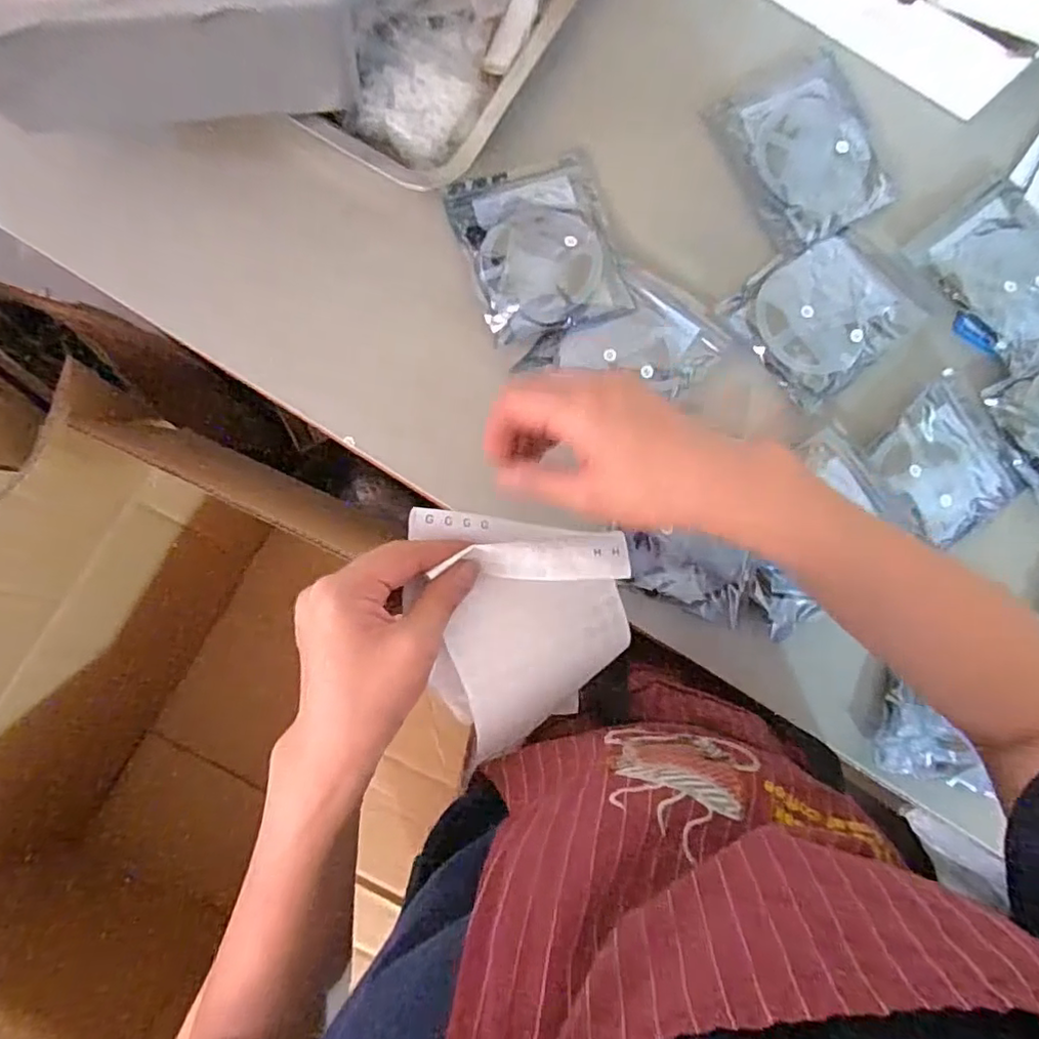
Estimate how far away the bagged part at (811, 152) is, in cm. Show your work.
Endpoints: (767, 79), (843, 230)
Physical span ≈ 14.7 cm
Span in the image = √((843 − 767)² + (230 − 79)²) = 169 px
Focal length ≈ 620 px
Distance = focal length × physical span ÷ span in the image = 620 × 14.7 ÷ 169 = 53.9 cm
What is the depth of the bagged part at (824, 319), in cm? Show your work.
Endpoints: (767, 364), (887, 263)
Physical span ≈ 13.2 cm
Span in the image = √((887 − 767)² + (364 − 263)²) = 157 px
Distance = focal length × physical span ÷ span in the image = 620 × 13.2 ÷ 157 = 52.1 cm
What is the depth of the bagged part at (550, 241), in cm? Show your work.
Endpoints: (481, 177), (537, 343)
Physical span ≈ 14.5 cm
Span in the image = √((537 − 481)² + (343 − 177)²) = 175 px
Distance = focal length × physical span ÷ span in the image = 620 × 14.5 ÷ 175 = 51.4 cm
